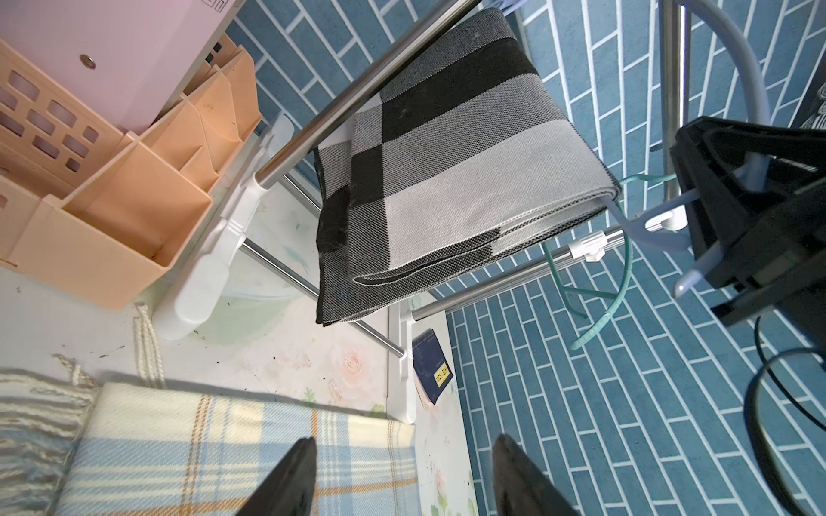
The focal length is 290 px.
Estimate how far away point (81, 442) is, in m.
0.200
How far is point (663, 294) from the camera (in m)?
0.660
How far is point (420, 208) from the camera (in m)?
0.276
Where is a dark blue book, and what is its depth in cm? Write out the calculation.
Location: (434, 373)
Edges: (418, 336), (442, 391)
Apparent size = √((442 − 418)² + (391 − 336)²) = 60 px
Actual size ≈ 13.6 cm
Depth = focal length × actual size ÷ apparent size = 290 × 13.6 ÷ 60 = 65.7 cm
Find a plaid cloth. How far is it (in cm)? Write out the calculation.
Location: (460, 170)
Edges: (319, 261), (553, 102)
Apparent size = √((553 − 319)² + (261 − 102)²) = 283 px
Actual size ≈ 26.0 cm
Depth = focal length × actual size ÷ apparent size = 290 × 26.0 ÷ 283 = 26.6 cm
